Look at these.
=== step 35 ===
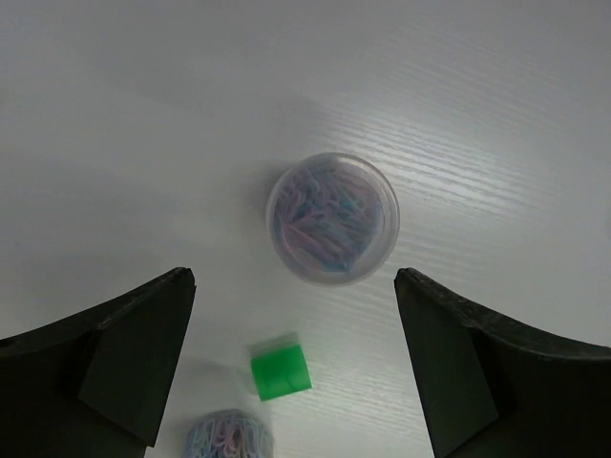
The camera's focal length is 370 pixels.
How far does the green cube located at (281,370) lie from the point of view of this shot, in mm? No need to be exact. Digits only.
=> 213
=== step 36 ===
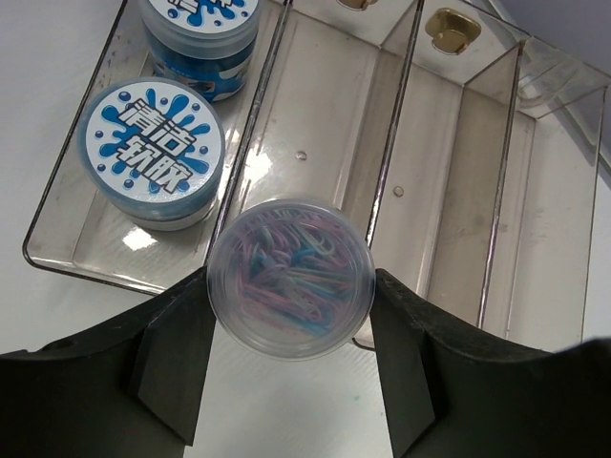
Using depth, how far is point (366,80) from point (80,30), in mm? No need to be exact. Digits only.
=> 196
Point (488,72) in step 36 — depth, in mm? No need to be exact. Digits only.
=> 282
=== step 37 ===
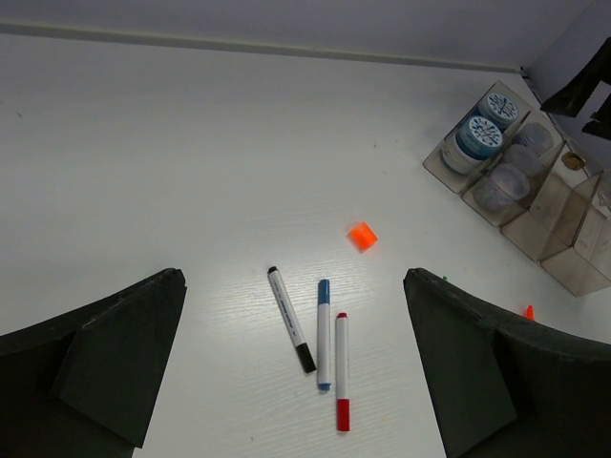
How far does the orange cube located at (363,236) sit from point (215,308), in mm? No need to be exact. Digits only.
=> 204
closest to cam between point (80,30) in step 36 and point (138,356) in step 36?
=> point (138,356) in step 36
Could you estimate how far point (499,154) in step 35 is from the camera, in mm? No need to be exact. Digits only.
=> 223
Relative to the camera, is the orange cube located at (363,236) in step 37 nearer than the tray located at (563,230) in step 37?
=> Yes.
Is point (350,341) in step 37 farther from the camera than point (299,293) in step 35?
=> Yes.
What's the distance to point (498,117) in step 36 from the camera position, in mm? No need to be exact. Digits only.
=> 254
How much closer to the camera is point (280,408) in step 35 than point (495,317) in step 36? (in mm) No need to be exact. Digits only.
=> 62
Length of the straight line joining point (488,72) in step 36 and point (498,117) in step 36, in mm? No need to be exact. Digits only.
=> 52
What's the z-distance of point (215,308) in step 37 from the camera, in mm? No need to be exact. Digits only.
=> 394
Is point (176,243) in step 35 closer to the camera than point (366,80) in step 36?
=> Yes.
